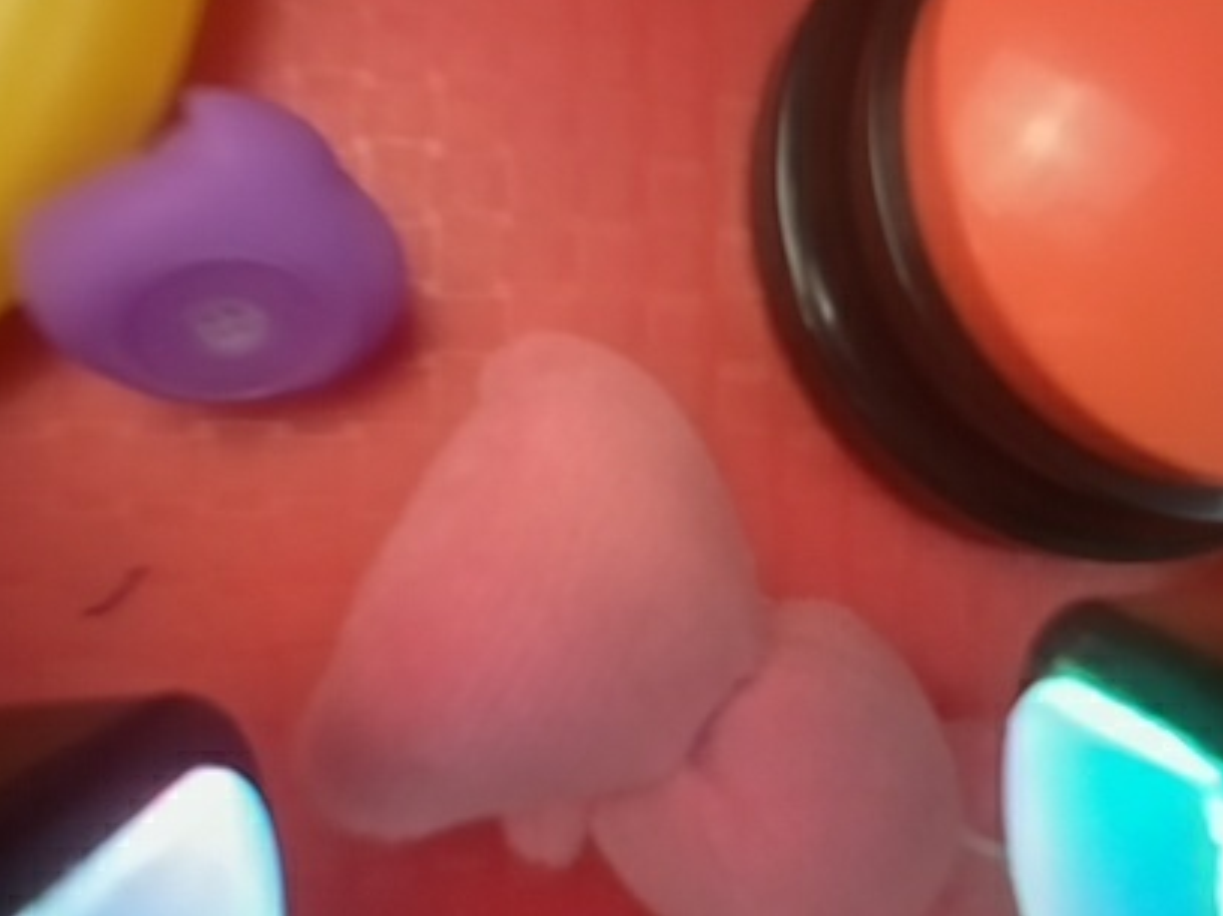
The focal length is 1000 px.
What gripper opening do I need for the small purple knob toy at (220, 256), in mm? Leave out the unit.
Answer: 30
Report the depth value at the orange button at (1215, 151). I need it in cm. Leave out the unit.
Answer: 9.3
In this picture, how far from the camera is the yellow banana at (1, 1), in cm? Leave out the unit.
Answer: 8.6
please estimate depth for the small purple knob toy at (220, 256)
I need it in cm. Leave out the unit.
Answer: 8.6
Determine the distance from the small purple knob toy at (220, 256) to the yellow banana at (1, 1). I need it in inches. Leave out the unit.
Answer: 1.2
